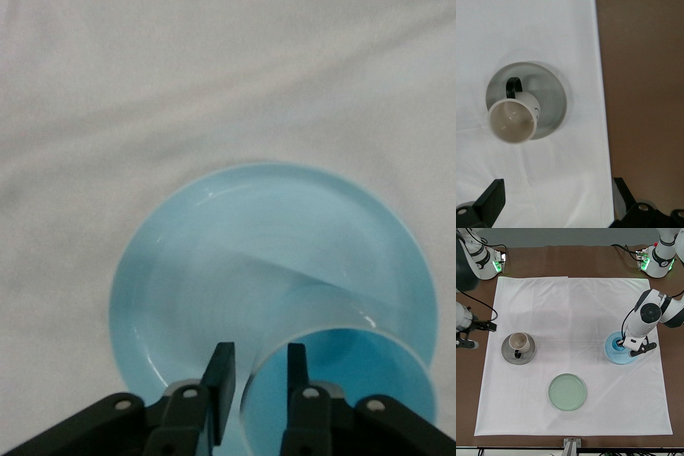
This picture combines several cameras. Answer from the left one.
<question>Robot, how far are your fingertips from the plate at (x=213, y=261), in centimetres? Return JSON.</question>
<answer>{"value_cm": 7.6}</answer>
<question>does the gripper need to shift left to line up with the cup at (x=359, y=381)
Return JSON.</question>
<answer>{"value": false}</answer>
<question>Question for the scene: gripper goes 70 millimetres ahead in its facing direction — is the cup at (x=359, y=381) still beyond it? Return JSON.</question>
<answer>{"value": false}</answer>
